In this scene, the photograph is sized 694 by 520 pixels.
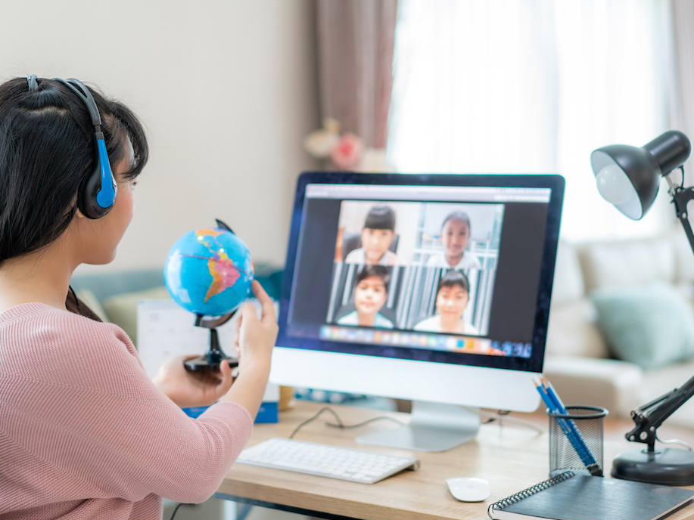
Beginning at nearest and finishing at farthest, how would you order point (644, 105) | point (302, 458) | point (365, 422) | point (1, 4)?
point (302, 458)
point (365, 422)
point (1, 4)
point (644, 105)

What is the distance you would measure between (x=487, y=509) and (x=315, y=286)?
0.59 m

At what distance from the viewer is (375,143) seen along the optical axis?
3.55 meters

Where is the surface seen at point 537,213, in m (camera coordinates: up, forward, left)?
(0.08, 1.48, -0.32)

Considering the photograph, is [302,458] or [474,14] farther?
[474,14]

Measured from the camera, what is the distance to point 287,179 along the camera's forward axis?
3560 millimetres

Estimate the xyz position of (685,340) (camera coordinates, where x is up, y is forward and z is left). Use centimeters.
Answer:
(-31, 349, -132)

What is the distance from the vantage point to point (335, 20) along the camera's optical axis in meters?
3.49

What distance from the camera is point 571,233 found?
4.48 meters

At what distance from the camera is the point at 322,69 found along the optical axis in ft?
11.6

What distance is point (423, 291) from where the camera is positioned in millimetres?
1537

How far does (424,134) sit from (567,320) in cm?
108

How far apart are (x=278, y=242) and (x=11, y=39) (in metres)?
1.38

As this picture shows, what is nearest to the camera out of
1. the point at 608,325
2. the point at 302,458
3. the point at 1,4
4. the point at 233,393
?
the point at 233,393

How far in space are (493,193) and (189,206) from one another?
1778 mm

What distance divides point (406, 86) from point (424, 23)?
1.12 feet

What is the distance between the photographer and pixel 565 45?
14.6 ft

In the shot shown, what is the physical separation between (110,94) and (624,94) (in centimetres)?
316

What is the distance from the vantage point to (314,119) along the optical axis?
3673 mm

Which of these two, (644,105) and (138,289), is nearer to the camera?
(138,289)

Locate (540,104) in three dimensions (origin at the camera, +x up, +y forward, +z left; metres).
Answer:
(0.73, 4.16, -0.91)

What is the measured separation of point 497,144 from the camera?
4047 mm

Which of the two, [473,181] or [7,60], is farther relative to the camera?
[7,60]
